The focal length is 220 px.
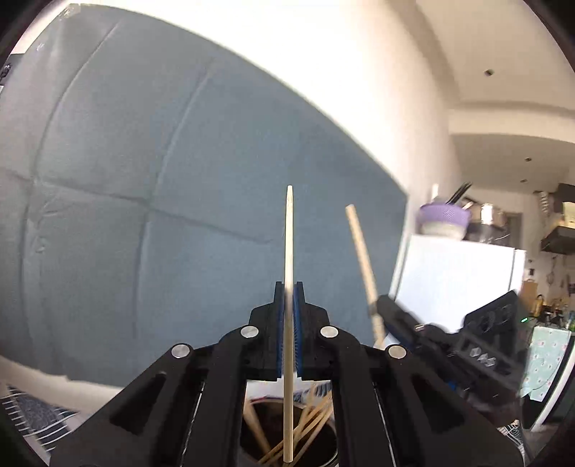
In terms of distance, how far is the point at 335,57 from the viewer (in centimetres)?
44.3

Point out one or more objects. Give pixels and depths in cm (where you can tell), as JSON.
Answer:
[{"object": "dark cup", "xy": [273, 421], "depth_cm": 16.6}, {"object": "chopstick", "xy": [288, 252]}]

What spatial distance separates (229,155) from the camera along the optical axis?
31.6cm

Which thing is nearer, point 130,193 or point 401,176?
point 130,193

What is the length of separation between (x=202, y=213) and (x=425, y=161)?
107.9 centimetres

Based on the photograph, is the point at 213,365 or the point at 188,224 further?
the point at 188,224

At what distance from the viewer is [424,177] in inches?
35.69

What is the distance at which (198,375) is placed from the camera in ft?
0.21

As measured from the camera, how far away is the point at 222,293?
33.1cm

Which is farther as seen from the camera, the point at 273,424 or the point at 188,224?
the point at 188,224

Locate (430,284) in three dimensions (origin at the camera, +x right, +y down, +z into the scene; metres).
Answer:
(0.544, 0.191, 0.696)

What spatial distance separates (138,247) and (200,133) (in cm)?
18.3

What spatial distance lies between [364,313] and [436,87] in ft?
6.08

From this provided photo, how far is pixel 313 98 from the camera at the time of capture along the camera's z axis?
0.41m

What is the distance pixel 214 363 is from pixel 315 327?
0.04 metres

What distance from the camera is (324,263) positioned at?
0.48 meters

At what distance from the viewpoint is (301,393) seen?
393mm

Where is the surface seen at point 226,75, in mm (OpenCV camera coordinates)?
(-99, -259, 287)
